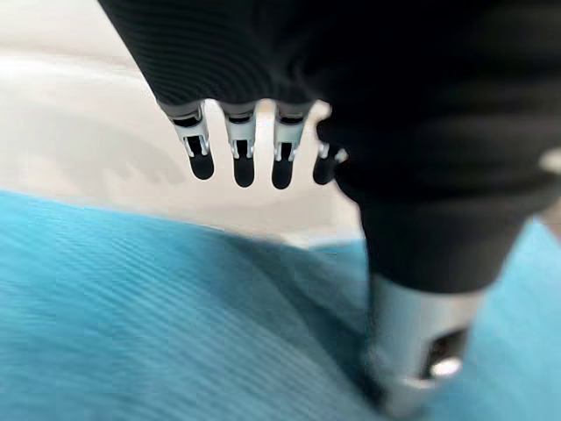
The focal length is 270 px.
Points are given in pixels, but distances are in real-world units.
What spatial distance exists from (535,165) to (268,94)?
0.216 feet

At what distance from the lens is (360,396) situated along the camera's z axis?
0.367 ft

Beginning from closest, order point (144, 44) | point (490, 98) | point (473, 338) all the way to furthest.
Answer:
point (490, 98) → point (144, 44) → point (473, 338)

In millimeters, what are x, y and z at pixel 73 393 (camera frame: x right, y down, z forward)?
(-70, 55, 90)

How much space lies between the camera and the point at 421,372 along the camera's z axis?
98mm

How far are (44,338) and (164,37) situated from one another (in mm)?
110

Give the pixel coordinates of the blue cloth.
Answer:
(158, 324)

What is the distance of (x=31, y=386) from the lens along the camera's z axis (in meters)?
0.09

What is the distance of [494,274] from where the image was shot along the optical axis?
0.257 ft

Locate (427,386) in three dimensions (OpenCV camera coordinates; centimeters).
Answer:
(5.2, 5.9, 10.1)

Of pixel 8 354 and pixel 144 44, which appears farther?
pixel 8 354

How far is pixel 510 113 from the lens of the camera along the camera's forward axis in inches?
1.79

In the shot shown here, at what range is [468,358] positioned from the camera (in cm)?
12.9

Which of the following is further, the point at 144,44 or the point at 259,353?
the point at 259,353

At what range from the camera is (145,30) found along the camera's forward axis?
6.2cm

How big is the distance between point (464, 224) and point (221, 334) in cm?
9.8

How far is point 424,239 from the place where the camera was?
0.06 m

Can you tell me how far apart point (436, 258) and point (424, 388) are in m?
0.07
